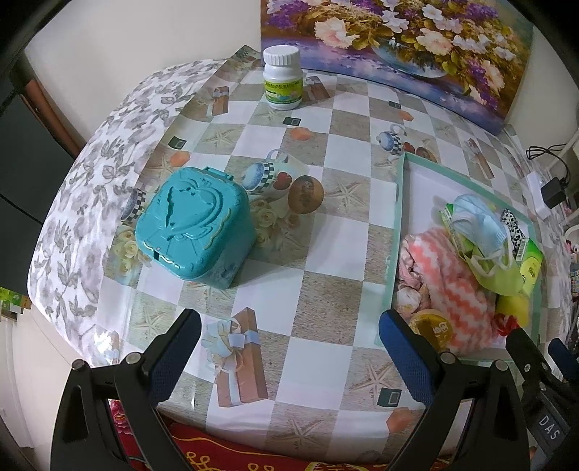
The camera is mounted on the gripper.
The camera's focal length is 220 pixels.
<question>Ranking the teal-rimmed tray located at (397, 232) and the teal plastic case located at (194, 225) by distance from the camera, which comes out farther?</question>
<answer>teal-rimmed tray</answer>
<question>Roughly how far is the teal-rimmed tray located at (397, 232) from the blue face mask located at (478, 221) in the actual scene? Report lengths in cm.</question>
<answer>10.5</answer>
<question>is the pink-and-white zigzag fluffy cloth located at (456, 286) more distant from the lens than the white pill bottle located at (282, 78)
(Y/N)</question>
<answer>N.</answer>
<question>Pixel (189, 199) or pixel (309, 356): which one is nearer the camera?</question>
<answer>pixel (189, 199)</answer>
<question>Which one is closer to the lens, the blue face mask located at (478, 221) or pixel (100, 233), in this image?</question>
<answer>blue face mask located at (478, 221)</answer>
